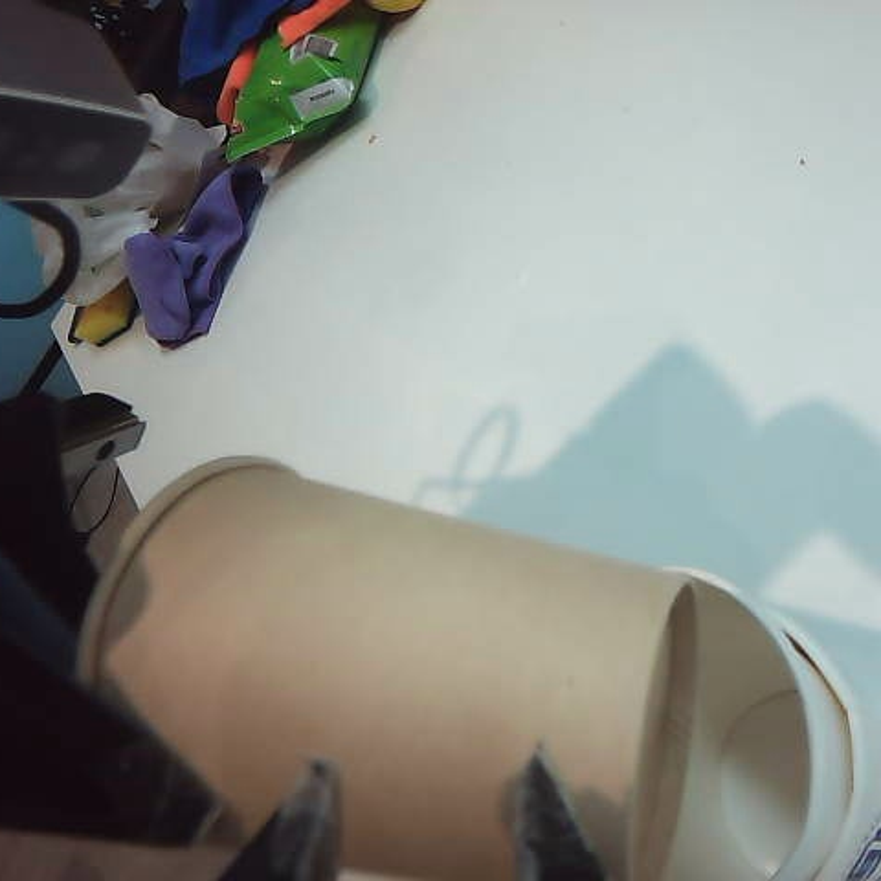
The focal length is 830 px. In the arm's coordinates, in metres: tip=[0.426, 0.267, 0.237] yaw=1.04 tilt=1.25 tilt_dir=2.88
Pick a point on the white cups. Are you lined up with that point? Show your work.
White cups: at (832, 771)
Going straight down, the gripper lands at: (594, 813)
Gap right in the image ≈ 0.011 m
Gap up in the image ≈ 0.017 m
Image right, in the arm's axes = (cos(yaw), sin(yaw)) = (cos(1.04), sin(1.04)) = (0.506, 0.862)
Image up, in the arm's axes = (-sin(yaw), cos(yaw)) = (-0.862, 0.506)
Move = gap right × image right + gap up × image up = 0.011 × (0.506, 0.862) + 0.017 × (-0.862, 0.506) = (-0.009, 0.018) m
Goal = tip + move = (0.426, 0.267) + (-0.009, 0.018) = (0.417, 0.285) m
Length of the move = √((-0.009)² + 0.018²) = 0.02012 m
Lined up (within 0.02 m)? 0.02012 ≥ 0.02, so no
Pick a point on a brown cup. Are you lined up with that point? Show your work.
Brown cup: at (393, 650)
Going straight down, the gripper lands at: (594, 813)
Gap right in the image ≈ -0.025 m
Gap up in the image ≈ 0.023 m
Image right, in the arm's axes = (cos(yaw), sin(yaw)) = (cos(1.04), sin(1.04)) = (0.506, 0.862)
Image up, in the arm's axes = (-sin(yaw), cos(yaw)) = (-0.862, 0.506)
Move = gap right × image right + gap up × image up = -0.025 × (0.506, 0.862) + 0.023 × (-0.862, 0.506) = (-0.032, -0.010) m
Goal = tip + move = (0.426, 0.267) + (-0.032, -0.010) = (0.394, 0.257) m
Length of the move = √((-0.032)² + (-0.010)²) = 0.034 m
Lined up (within 0.02 m)? 0.034 ≥ 0.02, so no
